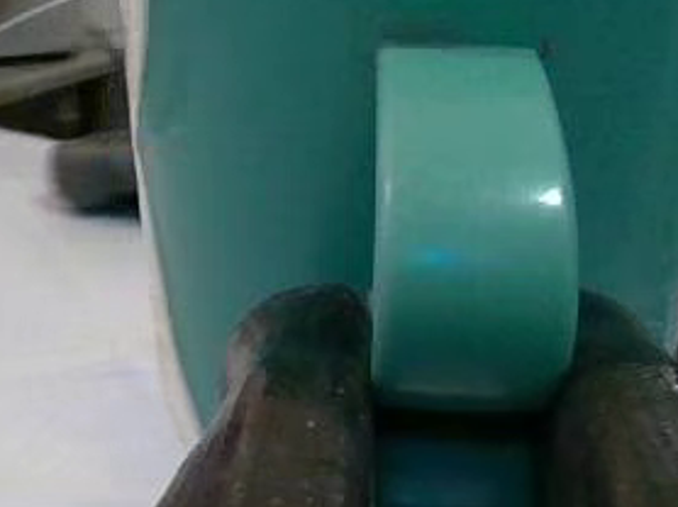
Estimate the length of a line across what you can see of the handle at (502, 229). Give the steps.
Real size ≈ 1.5 cm
Opposite edges: (376, 229), (574, 229)
Size in the image = 574 - 376 = 198 px
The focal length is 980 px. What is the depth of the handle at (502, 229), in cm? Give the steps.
Depth = focal length × real size / size in the image = 980 × 1.5 / 198 = 7.4 cm
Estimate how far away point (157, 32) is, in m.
0.114
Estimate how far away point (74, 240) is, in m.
0.483
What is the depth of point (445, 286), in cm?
7.4
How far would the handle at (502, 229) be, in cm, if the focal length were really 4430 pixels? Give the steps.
Depth = focal length × real size / size in the image = 4430 × 1.5 / 198 = 33.6 cm
